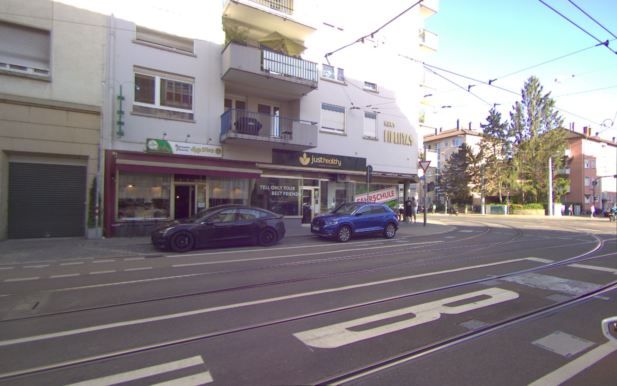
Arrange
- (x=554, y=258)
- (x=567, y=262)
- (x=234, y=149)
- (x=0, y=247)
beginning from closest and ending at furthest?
(x=567, y=262) < (x=554, y=258) < (x=0, y=247) < (x=234, y=149)

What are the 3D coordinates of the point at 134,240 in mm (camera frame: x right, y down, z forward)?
(-6107, 1508, 10976)

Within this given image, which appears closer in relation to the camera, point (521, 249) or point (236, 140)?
point (521, 249)

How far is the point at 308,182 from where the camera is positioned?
70.9 feet

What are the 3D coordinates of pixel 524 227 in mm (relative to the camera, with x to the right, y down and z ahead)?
(12557, 1806, 18575)

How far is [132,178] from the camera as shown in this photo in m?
13.3

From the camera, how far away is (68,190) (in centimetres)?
1183

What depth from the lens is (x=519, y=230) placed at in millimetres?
16523

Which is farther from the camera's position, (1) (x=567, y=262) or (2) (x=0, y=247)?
(2) (x=0, y=247)

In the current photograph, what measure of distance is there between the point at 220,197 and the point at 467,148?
171 ft

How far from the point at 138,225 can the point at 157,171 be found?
2.35 metres

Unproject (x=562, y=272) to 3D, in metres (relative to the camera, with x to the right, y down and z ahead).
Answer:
(5.22, 1.54, 6.56)

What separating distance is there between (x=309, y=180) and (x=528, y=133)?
131ft

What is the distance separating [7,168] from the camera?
11.0 meters

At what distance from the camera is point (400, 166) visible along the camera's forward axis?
20307 mm

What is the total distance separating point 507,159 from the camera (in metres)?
52.3

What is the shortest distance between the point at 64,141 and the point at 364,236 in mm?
12102

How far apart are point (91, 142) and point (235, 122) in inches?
227

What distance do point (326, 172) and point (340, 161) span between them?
4.35 feet

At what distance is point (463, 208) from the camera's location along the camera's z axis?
2177 inches

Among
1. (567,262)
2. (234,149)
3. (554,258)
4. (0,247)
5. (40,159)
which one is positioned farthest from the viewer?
(234,149)

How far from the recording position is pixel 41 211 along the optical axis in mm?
11421

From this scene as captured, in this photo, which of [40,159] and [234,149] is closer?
[40,159]
